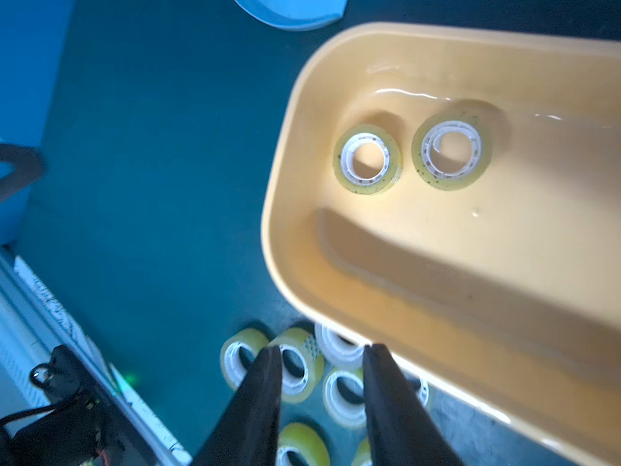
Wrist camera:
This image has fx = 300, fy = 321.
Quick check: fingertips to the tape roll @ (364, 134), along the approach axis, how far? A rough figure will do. 13 cm forward.
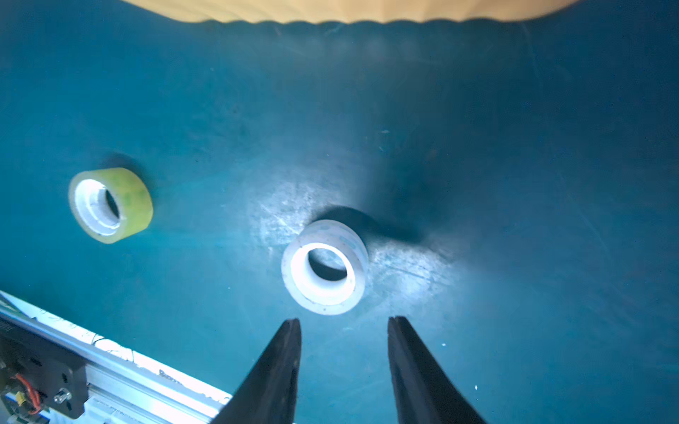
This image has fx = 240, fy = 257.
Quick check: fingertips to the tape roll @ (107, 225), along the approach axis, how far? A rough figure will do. 7 cm forward.
